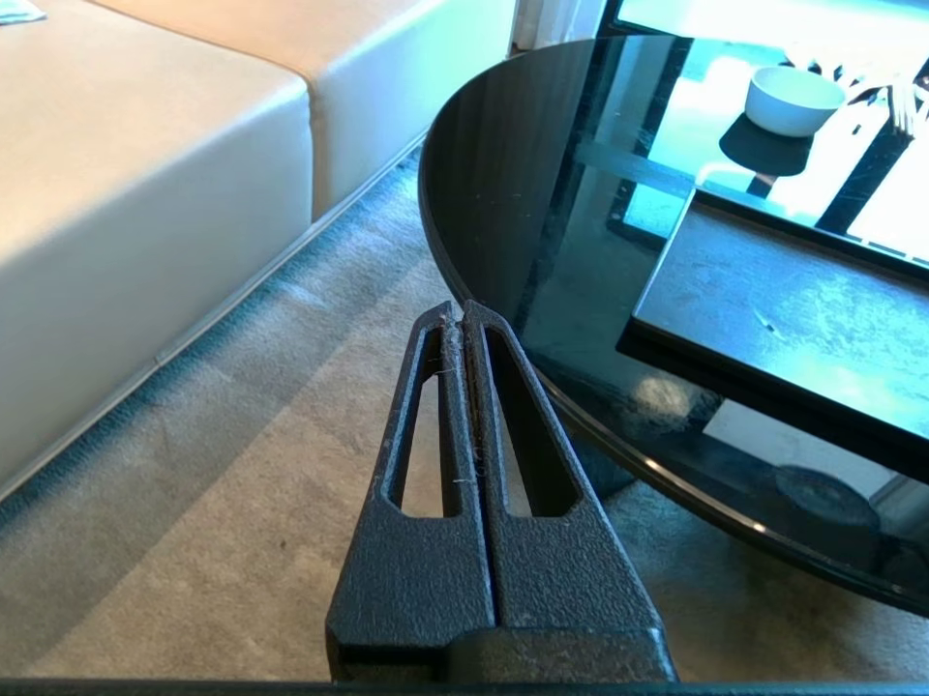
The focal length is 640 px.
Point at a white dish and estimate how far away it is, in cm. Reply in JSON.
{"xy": [794, 100], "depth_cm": 82.2}
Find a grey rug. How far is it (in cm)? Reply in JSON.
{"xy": [148, 568], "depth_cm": 80.6}
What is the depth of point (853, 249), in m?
0.619
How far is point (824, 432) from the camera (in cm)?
47.6
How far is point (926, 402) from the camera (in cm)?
49.5
